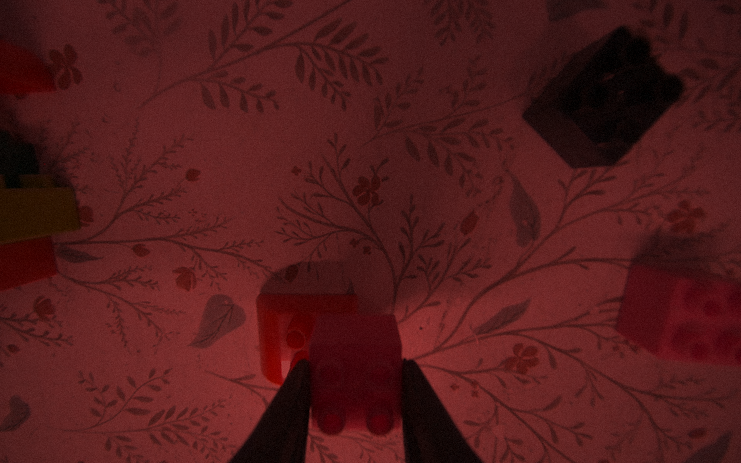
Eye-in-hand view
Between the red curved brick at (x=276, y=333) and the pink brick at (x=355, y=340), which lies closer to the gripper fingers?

I'd say the pink brick.

